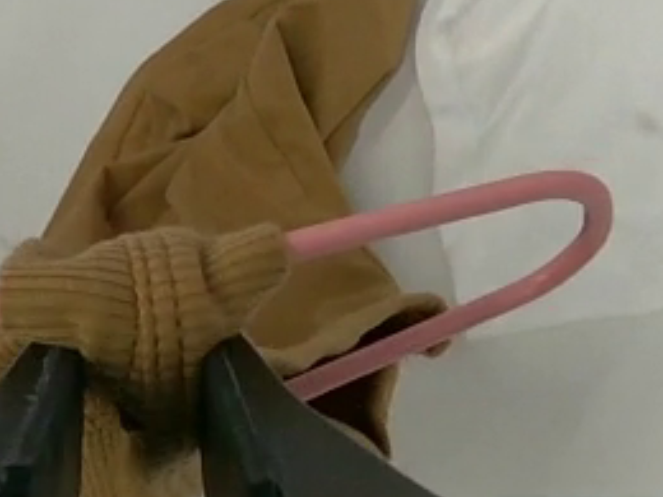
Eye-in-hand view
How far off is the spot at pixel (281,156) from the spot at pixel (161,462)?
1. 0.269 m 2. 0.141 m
1
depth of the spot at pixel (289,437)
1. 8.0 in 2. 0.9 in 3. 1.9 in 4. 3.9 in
4
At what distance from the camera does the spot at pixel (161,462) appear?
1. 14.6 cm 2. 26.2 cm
1
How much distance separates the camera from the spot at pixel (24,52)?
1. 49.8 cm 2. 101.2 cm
1
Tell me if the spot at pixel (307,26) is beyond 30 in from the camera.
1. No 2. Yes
1
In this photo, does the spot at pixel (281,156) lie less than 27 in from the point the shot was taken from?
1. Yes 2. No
1
